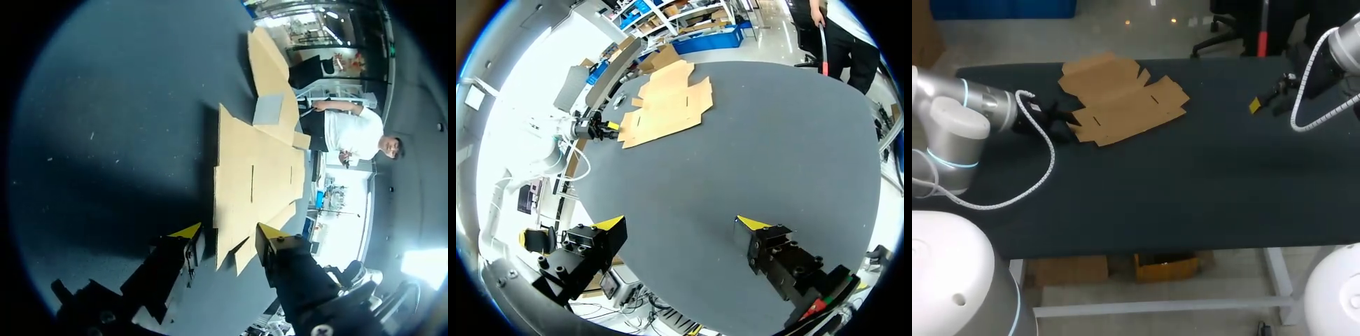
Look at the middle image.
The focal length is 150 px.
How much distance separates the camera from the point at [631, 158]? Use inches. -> Its depth is about 17.4 inches.
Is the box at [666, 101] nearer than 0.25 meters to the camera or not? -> No.
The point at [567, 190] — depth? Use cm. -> The depth is 265.5 centimeters.
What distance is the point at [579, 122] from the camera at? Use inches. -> Depth: 17.8 inches.
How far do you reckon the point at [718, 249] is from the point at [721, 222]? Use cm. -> Roughly 5.3 centimeters in a straight line.
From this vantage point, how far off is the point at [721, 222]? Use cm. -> About 25.1 centimeters.
